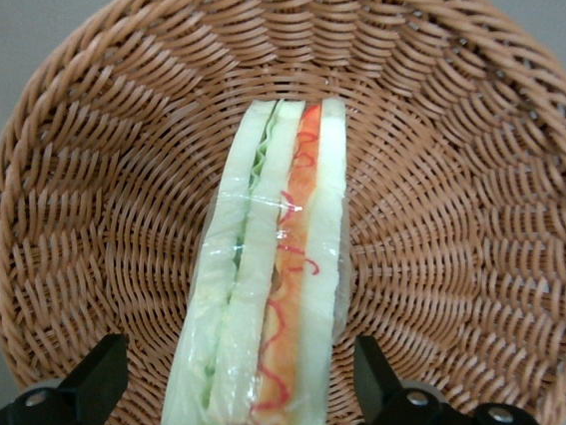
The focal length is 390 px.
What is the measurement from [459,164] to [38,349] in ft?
0.783

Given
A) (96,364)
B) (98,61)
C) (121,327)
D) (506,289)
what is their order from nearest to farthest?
(96,364)
(98,61)
(506,289)
(121,327)

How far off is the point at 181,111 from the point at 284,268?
0.115 metres

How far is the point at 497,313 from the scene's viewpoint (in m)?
0.212

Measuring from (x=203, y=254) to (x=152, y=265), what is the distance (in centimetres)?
9.5

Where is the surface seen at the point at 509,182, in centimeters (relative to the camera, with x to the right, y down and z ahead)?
(11.0, -1.5, 19.1)

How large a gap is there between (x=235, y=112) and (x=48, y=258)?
0.402 feet

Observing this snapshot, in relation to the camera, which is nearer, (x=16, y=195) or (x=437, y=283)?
(x=16, y=195)

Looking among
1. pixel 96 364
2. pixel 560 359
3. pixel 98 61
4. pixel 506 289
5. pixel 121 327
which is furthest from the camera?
pixel 121 327

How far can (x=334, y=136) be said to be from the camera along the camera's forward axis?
0.548 ft

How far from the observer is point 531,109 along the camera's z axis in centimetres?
16.2

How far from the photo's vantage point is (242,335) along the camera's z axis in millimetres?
120

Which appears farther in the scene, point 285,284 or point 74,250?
point 74,250

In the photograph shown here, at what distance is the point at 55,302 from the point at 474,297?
23.2cm

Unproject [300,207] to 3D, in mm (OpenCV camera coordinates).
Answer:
(7, -2, 148)

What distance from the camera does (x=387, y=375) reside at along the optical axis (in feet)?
0.386

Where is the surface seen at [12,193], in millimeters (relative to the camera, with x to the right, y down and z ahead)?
(-122, -9, 170)

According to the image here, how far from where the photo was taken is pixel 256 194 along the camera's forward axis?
152 millimetres

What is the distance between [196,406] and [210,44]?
0.494ft

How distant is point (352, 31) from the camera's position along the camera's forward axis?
0.173m

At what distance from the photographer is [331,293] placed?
0.133m

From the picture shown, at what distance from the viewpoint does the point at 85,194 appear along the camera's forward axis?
0.202 meters
